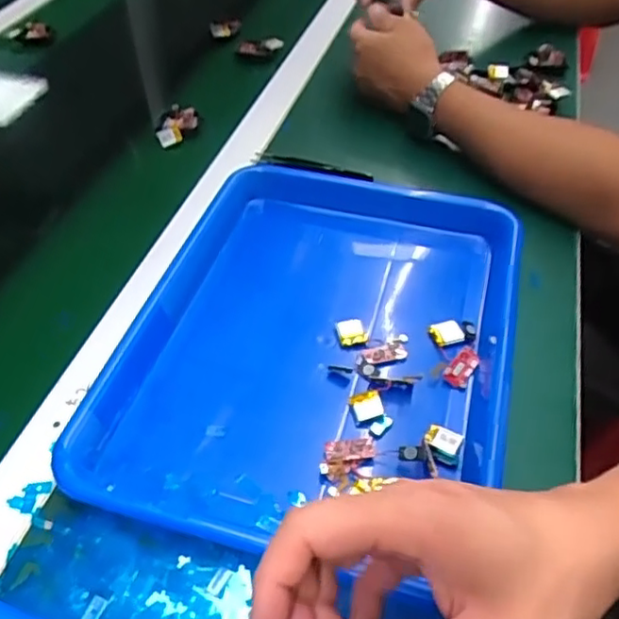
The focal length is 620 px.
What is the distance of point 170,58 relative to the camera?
139.9 cm

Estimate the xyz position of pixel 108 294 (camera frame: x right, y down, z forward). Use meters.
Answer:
(-0.520, -0.038, 1.577)

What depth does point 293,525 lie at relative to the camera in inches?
8.84

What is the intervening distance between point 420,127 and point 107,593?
502 mm

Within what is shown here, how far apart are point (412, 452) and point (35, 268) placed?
4.195ft

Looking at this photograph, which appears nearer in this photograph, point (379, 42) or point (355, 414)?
point (355, 414)

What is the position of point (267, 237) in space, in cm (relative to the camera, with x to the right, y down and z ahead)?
(-3.8, -6.6, 56.2)

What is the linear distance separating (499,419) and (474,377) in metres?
0.03

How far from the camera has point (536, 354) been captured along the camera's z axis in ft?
1.46

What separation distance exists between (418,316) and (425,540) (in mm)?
252

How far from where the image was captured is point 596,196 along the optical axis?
0.49 metres

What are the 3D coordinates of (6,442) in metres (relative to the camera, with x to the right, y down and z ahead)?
(-0.739, 0.323, 1.470)

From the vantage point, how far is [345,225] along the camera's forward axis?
0.54 meters

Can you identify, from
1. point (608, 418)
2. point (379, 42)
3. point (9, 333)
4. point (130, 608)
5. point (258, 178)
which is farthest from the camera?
point (9, 333)

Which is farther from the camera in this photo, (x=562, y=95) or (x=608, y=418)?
(x=608, y=418)

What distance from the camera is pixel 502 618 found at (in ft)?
0.70

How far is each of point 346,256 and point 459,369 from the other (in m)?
0.18

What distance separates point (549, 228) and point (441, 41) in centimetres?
42.7

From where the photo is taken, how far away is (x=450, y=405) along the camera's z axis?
0.41 meters

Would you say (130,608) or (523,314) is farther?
(523,314)

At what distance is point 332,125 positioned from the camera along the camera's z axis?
2.160 feet

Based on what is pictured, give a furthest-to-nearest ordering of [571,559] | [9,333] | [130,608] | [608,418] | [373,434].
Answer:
[9,333] → [608,418] → [373,434] → [130,608] → [571,559]

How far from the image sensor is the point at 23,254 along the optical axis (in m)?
1.39
